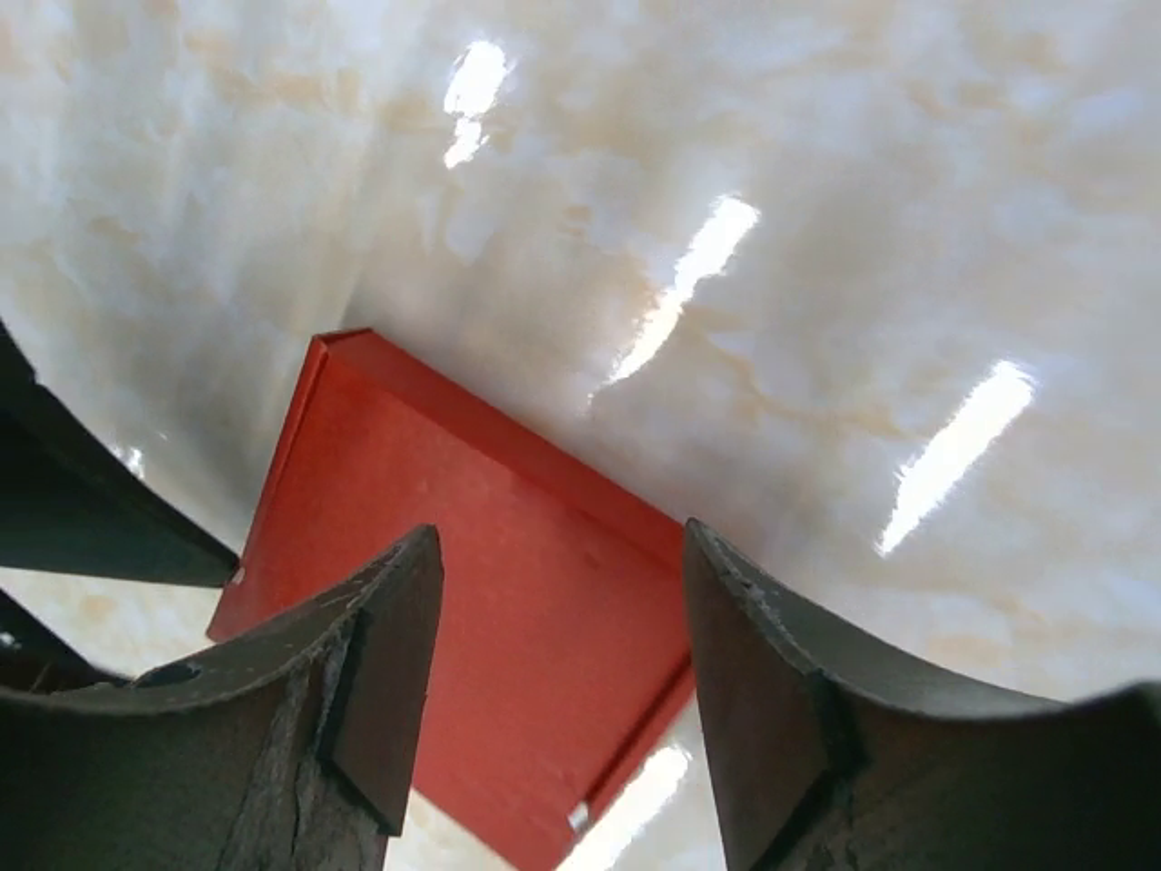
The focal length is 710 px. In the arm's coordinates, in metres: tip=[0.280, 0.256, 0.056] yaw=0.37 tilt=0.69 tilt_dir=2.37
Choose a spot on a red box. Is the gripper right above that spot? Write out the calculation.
Red box: pixel (563, 675)
Going straight down, the gripper lands at: (605, 491)
Error right in the picture ≈ -0.008 m
Error up in the picture ≈ -0.048 m
Picture right, in the arm's axes = (cos(yaw), sin(yaw)) = (cos(0.37), sin(0.37)) = (0.932, 0.362)
Picture up, in the arm's axes = (-sin(yaw), cos(yaw)) = (-0.362, 0.932)
Move = error right × picture right + error up × picture up = -0.008 × (0.932, 0.362) + (-0.048) × (-0.362, 0.932) = (0.010, -0.048) m
Target = tip + move = (0.280, 0.256) + (0.010, -0.048) = (0.290, 0.208) m
Length of the move = √(0.010² + (-0.048)²) = 0.049 m
Lined up (within 0.02 m)? 0.049 ≥ 0.02, so no
